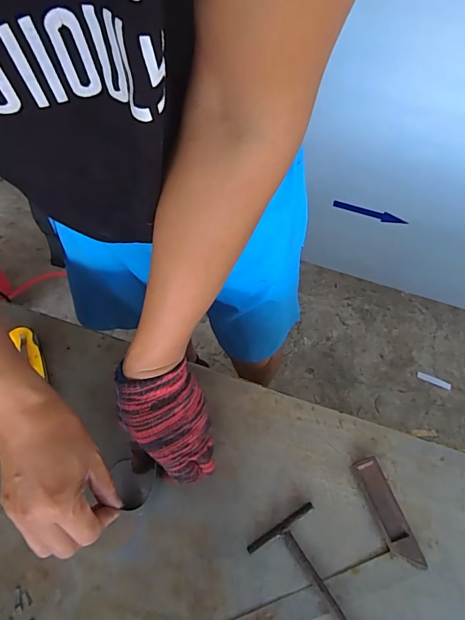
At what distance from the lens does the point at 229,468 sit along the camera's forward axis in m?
0.450

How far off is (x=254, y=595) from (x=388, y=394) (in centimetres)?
97.4

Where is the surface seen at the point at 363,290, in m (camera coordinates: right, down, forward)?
(0.452, -0.067, 1.417)

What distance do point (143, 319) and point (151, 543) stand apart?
23.4cm

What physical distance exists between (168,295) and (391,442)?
12.19 inches

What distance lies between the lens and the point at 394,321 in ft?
4.504

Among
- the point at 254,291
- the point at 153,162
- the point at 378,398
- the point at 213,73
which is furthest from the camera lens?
the point at 378,398

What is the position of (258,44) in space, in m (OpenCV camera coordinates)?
(0.013, -0.133, 0.209)

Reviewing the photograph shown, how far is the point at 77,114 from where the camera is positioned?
24.8 centimetres

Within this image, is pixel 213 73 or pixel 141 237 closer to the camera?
pixel 213 73

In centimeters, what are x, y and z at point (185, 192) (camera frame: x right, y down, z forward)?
(-3.4, -8.5, 29.8)

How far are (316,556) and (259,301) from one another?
0.338 m

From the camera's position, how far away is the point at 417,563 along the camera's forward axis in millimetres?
401

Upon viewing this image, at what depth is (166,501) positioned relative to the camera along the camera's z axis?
1.422 feet

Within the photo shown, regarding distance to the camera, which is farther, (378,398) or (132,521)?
(378,398)

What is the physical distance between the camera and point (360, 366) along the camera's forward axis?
4.229 ft

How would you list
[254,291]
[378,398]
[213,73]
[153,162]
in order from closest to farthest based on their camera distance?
[213,73]
[153,162]
[254,291]
[378,398]

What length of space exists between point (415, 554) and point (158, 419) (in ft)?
0.945

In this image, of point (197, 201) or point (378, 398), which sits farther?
point (378, 398)

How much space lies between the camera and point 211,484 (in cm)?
44.2

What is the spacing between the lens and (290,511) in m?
0.430

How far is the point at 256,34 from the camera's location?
204mm

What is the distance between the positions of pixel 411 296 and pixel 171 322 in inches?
48.85
